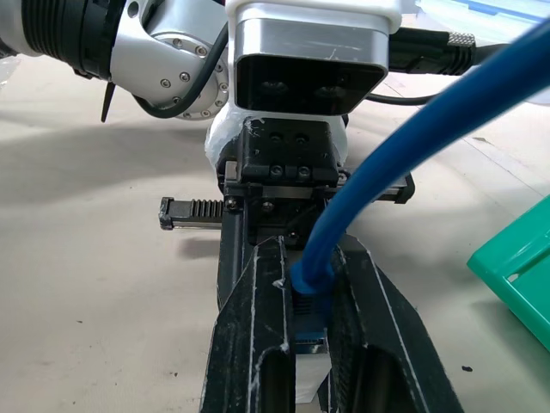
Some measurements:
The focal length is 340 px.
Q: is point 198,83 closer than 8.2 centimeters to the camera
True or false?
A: False.
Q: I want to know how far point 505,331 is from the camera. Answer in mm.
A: Point 505,331 sits about 129 millimeters away.
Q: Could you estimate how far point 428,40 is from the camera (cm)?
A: Estimated at 13.3 centimeters.
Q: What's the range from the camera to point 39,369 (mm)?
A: Close to 109 millimeters.
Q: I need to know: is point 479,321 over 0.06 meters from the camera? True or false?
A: True.
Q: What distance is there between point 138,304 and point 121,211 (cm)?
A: 5.6 centimeters or so.
